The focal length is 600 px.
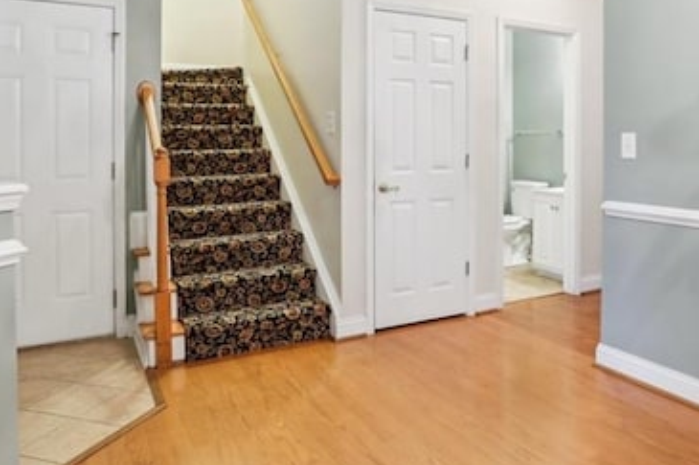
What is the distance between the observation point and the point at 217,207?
4.19 metres

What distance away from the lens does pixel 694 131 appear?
2.55 m

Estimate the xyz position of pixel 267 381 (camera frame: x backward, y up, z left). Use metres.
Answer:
(-3.19, -0.74, 0.40)

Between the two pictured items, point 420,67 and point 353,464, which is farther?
point 420,67

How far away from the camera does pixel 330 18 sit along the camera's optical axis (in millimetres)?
3708

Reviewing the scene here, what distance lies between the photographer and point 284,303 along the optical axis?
387 centimetres

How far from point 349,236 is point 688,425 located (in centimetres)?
204

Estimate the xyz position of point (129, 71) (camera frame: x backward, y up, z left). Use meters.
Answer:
(-3.80, 1.02, 1.36)

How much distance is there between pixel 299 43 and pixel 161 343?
228 centimetres

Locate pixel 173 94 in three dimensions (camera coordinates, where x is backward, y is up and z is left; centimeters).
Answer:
(-511, 118, 147)

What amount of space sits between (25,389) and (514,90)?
4727 mm

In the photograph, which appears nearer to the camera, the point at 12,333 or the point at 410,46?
the point at 12,333

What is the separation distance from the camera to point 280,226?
4.32 metres

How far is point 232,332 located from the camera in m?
3.54

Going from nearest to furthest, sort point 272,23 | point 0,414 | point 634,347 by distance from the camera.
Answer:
point 0,414 → point 634,347 → point 272,23

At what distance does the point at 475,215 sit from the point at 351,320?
1.12 meters

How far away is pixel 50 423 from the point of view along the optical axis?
9.19 ft

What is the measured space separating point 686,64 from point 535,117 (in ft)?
10.1

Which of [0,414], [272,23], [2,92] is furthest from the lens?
[272,23]

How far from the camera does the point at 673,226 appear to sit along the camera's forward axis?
271 centimetres

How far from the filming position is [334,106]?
3.73 metres

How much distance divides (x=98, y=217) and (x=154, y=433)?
1.64m
